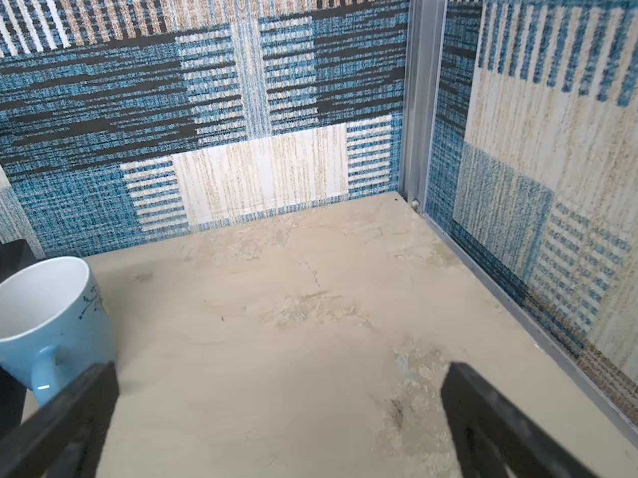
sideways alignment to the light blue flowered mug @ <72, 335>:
Left 16 centimeters
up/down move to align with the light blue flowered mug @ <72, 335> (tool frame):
Down 12 centimeters
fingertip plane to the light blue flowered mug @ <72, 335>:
12 centimeters
